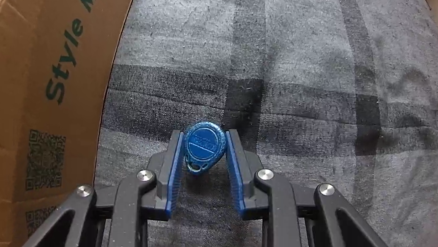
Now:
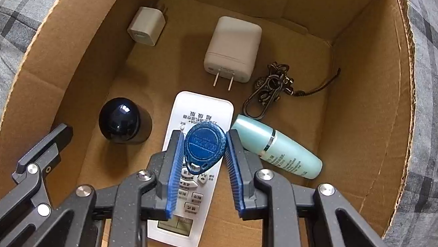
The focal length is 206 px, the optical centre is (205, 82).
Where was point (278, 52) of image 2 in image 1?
hidden
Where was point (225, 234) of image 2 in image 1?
hidden
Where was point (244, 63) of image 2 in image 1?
hidden
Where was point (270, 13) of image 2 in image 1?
out of view
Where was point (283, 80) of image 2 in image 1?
hidden
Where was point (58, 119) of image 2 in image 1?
out of view
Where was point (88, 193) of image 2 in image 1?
on the gripper
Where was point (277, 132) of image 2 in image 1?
hidden
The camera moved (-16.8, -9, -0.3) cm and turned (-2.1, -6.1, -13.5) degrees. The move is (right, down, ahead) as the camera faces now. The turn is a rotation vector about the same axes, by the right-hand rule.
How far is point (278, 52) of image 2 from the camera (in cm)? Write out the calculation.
Same point in image 1: hidden, so can't triangulate
Depth ≈ 19.5 cm
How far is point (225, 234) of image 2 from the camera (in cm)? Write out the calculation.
Same point in image 1: hidden, so can't triangulate
Depth ≈ 14.6 cm
